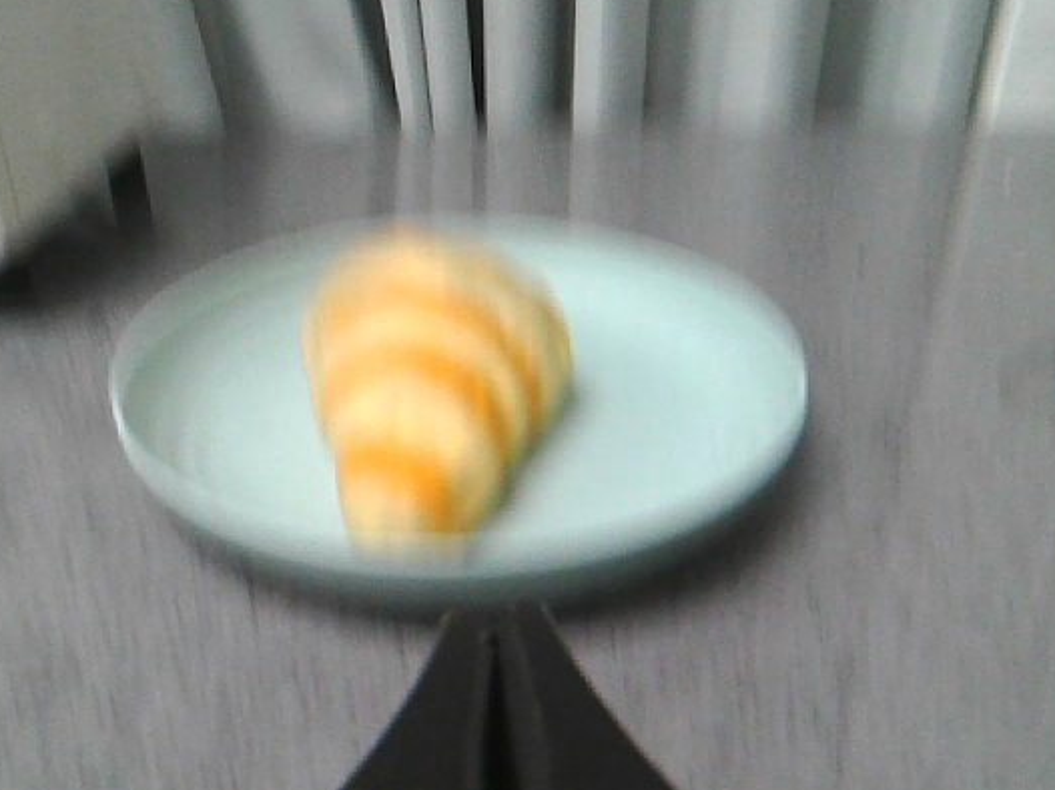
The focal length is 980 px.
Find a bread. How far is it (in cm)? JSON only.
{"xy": [440, 353], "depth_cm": 27.0}
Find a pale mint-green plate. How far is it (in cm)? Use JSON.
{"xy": [680, 424], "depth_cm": 31.0}
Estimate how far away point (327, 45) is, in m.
0.654
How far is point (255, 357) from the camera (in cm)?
34.1
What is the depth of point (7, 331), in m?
0.377
